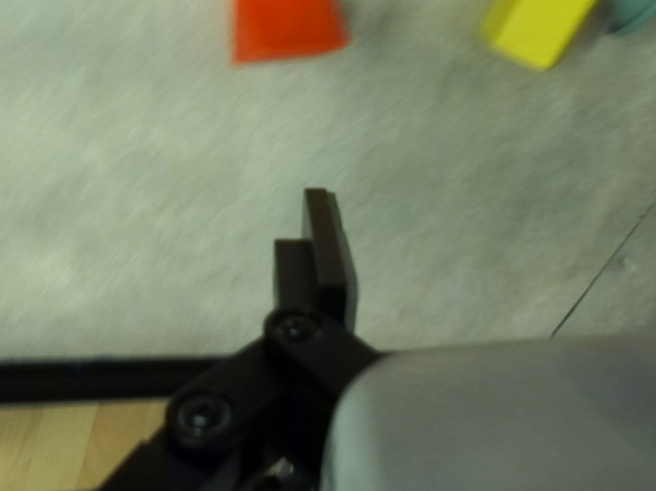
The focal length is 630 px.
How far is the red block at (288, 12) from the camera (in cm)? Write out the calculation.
Real span ~ 4.3 cm
Edges: (234, 17), (339, 9)
Apparent span = sqrt((339 - 234)**2 + (17 - 9)**2) = 105 px
Distance = focal length * real span / apparent span = 630 * 4.3 / 105 = 25.8 cm
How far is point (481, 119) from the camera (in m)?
0.348
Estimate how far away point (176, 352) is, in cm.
40.0
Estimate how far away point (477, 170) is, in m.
0.372
